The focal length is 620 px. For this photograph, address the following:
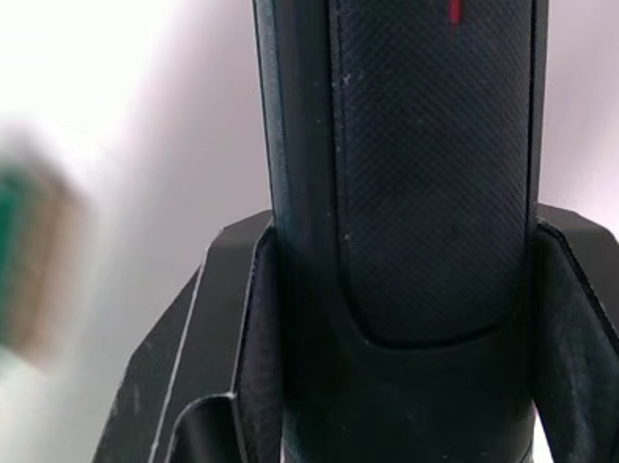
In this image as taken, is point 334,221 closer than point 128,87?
Yes

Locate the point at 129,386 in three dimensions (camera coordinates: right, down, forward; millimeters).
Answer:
(-18, 16, 64)

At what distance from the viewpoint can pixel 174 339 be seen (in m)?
0.067

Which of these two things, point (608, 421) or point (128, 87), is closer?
point (608, 421)

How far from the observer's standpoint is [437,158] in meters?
0.069

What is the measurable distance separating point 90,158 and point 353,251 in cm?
9.9

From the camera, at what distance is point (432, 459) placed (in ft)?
0.268

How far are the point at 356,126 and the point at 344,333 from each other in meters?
0.026

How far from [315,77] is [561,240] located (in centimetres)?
3.7

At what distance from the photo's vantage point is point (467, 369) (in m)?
0.078

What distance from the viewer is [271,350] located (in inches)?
3.07

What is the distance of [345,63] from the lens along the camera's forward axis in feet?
0.217

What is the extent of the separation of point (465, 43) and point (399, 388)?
0.043 meters

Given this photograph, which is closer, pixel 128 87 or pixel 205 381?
pixel 205 381

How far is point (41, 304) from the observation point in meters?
0.159

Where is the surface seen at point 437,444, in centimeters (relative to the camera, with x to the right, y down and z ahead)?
(1.7, 2.8, 8.1)

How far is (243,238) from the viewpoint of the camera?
0.081 metres

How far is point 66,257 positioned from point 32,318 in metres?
0.019

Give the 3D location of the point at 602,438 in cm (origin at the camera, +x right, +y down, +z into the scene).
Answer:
(3.1, 2.2, 6.4)

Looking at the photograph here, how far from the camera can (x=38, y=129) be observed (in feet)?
0.505

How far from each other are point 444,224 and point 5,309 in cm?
13.1
